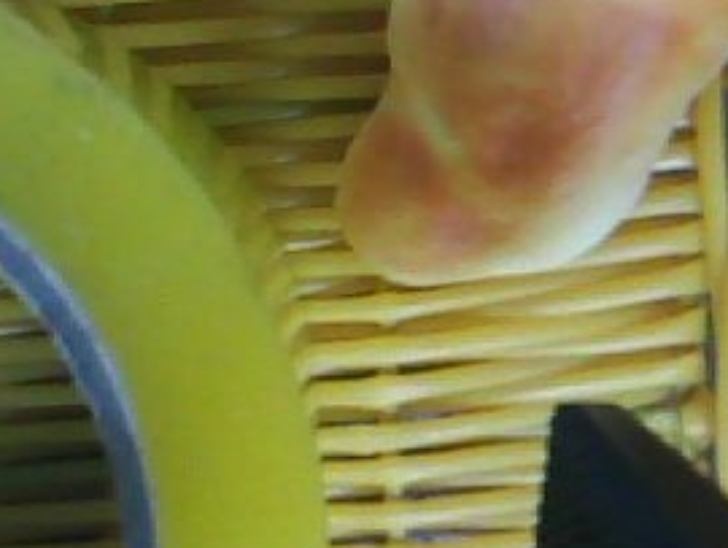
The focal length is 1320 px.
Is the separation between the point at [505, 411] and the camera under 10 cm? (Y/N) N.
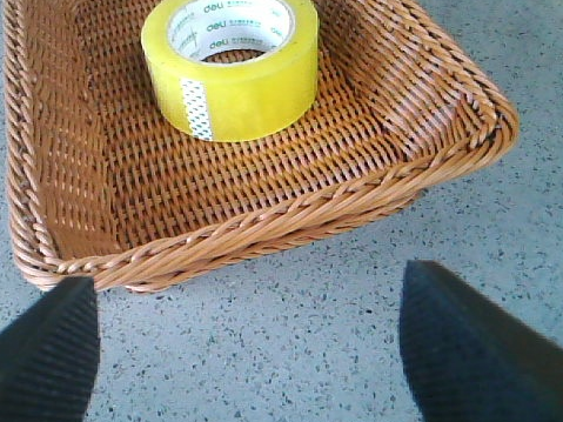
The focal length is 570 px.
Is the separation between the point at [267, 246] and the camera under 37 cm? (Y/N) Y.
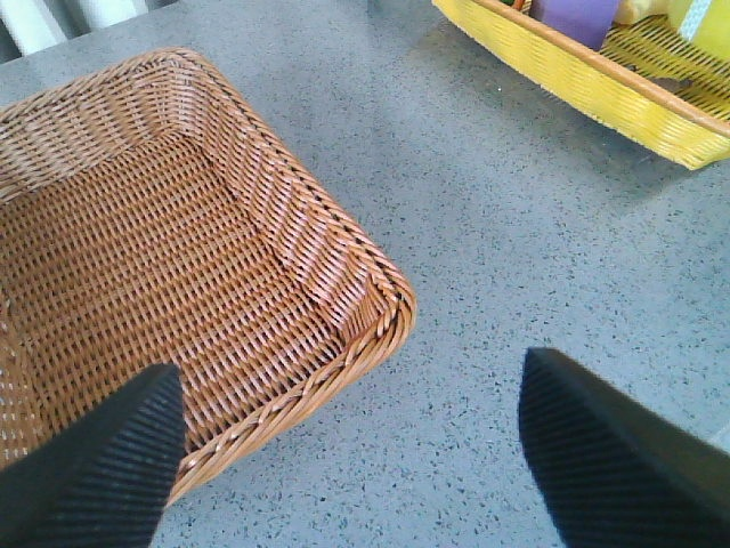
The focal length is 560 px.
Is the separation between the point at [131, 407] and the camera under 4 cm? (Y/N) N.
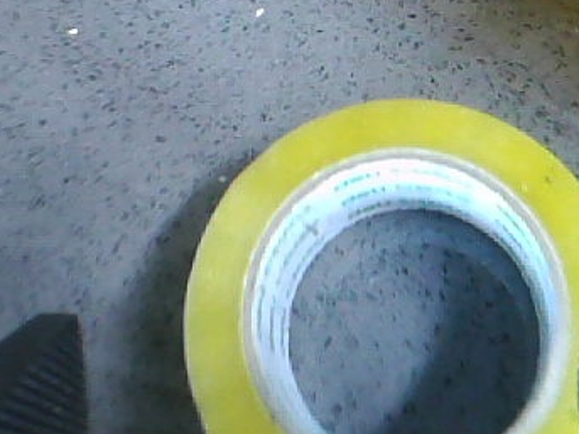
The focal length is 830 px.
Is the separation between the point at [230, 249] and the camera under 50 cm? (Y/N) Y.
